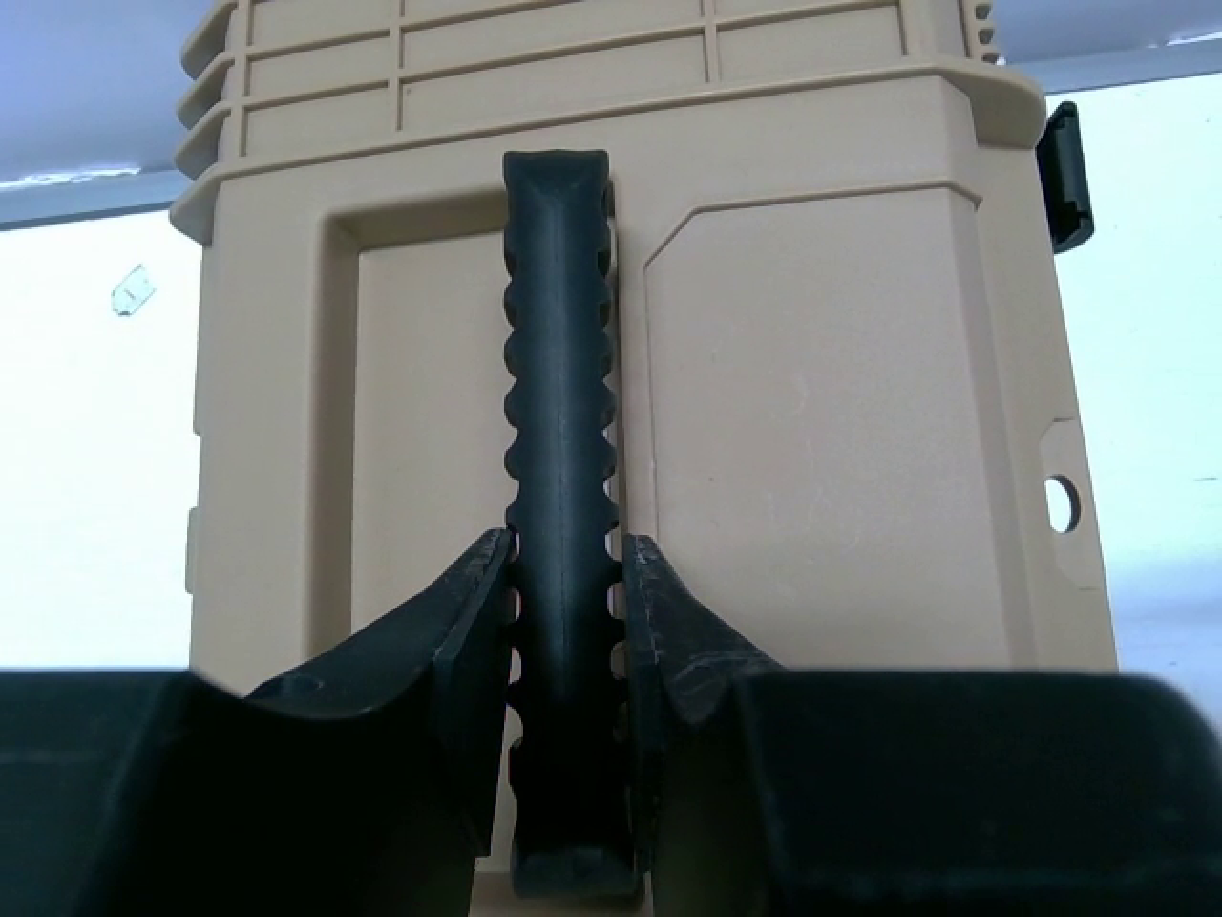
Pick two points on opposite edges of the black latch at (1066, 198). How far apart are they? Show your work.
Real size ≈ 5.0 cm
Edge pixels: (1054, 111), (1074, 248)
Size in pixels = √((1074 − 1054)² + (248 − 111)²) = 138 px
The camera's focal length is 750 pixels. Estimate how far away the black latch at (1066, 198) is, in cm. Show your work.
Depth = focal length × real size ÷ size in pixels = 750 × 5.0 ÷ 138 = 27.2 cm
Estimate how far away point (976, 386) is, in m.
0.173
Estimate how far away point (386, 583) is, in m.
0.196
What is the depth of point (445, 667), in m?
0.082
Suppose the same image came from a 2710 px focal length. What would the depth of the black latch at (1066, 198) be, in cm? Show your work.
Depth = focal length × real size ÷ size in pixels = 2710 × 5.0 ÷ 138 = 98.2 cm
